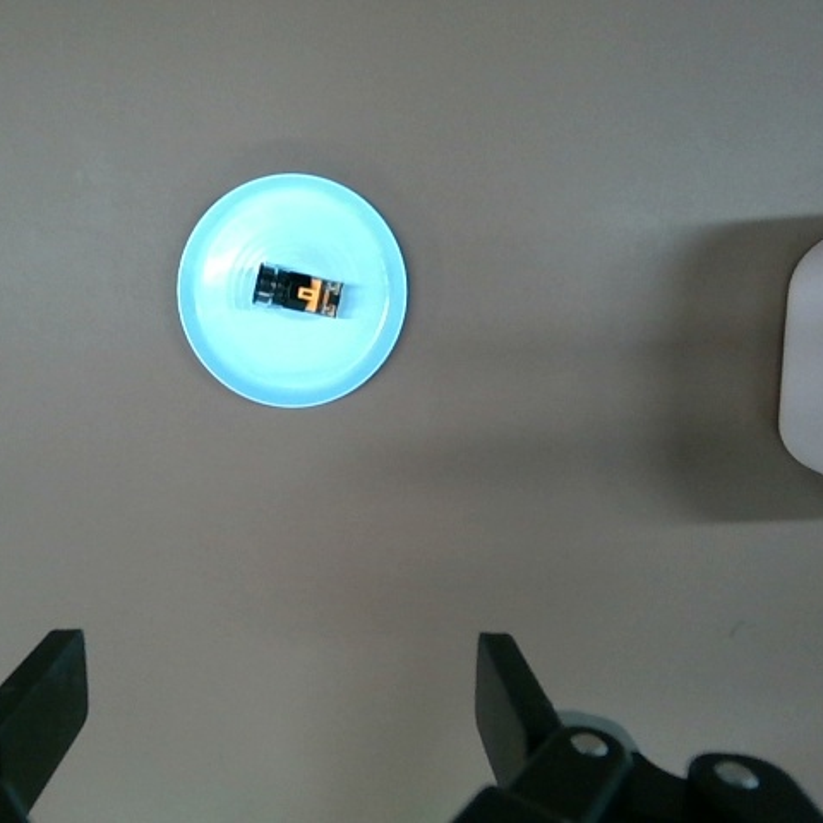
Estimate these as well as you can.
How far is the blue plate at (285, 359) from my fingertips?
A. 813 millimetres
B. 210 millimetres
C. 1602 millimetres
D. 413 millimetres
D
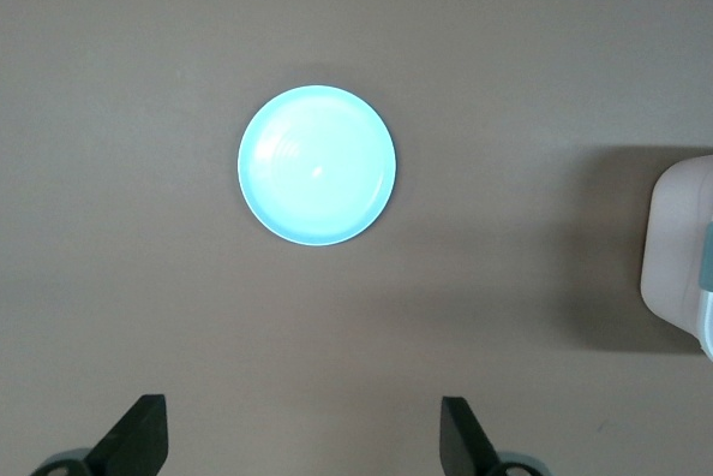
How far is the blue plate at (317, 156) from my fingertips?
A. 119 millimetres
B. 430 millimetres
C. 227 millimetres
B
